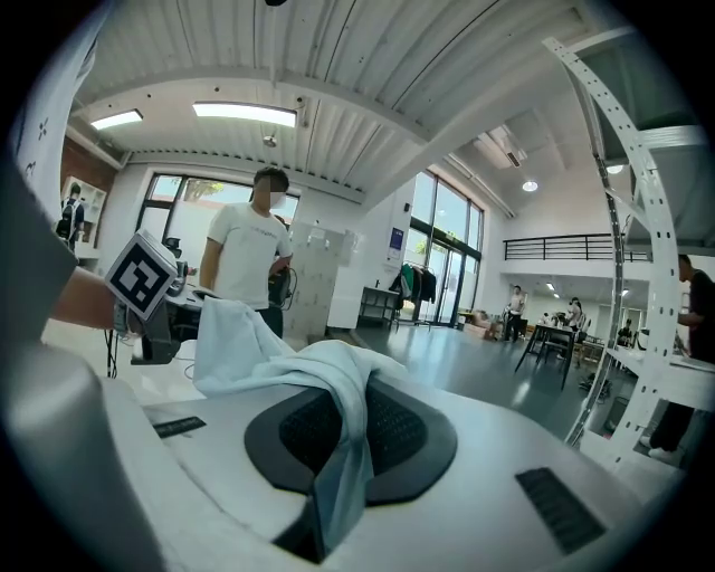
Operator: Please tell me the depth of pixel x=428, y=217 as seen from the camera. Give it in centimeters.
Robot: Approximately 423.0 cm.
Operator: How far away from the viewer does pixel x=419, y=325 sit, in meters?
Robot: Approximately 4.291 m.
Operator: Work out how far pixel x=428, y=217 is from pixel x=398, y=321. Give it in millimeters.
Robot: Approximately 2907 mm.
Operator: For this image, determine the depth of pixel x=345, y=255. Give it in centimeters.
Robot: Approximately 280.4 cm.
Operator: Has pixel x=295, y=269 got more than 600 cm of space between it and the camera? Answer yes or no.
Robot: No.
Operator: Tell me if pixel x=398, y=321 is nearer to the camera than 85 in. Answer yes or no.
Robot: No.
